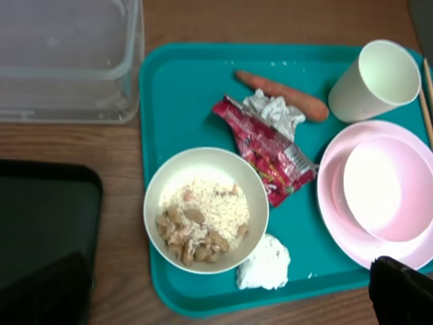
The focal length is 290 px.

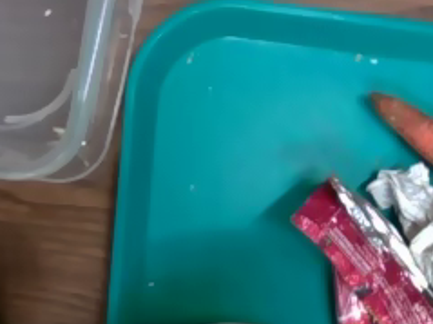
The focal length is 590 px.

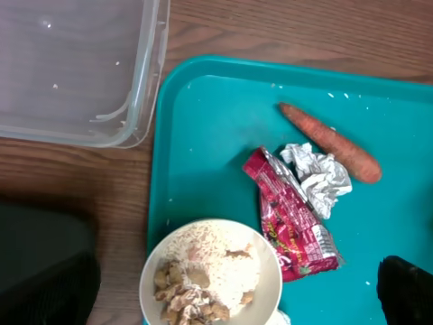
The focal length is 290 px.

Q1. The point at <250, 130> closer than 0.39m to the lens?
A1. yes

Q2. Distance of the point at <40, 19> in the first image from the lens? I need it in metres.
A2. 0.347m, roughly.

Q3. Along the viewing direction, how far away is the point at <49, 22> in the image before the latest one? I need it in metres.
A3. Roughly 0.278m.

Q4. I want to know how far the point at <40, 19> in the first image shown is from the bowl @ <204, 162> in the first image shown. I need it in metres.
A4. It comes to 0.255m.

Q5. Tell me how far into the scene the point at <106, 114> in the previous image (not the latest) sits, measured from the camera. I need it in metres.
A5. Roughly 0.274m.

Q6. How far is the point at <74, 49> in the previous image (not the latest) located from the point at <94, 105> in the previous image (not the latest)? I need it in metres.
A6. Close to 0.104m.

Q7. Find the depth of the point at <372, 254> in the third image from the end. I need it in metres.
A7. About 0.337m from the camera.

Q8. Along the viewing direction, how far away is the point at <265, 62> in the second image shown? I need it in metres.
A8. That's 0.284m.

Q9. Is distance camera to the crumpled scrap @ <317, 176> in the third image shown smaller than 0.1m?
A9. no

